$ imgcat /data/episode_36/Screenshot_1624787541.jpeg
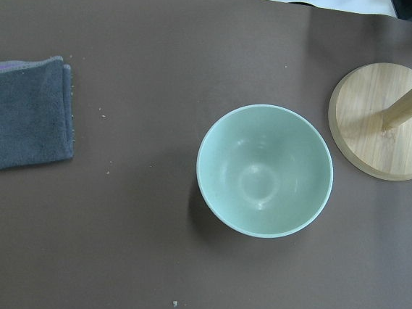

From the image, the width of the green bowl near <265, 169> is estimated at 13.3 centimeters.
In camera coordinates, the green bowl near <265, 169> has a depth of 37.1 centimeters.
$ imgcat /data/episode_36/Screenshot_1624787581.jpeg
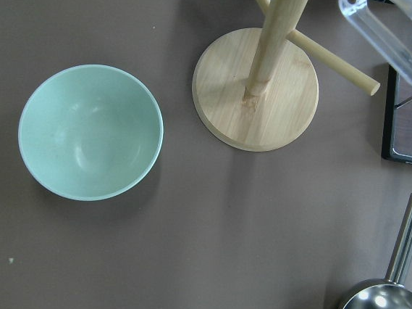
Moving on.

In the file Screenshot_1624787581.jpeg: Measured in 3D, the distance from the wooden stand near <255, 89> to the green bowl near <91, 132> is 18.5 centimeters.
